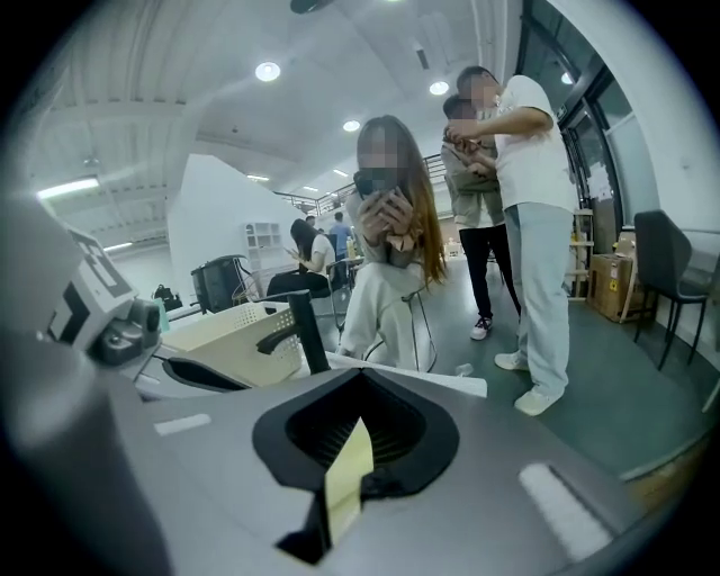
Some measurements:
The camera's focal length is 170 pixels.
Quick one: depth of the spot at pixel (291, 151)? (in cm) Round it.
468 cm
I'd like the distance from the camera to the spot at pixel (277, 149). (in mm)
4418 mm
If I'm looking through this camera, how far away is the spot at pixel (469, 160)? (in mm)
717 mm
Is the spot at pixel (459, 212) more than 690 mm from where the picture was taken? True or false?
true
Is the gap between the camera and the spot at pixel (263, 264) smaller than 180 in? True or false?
true
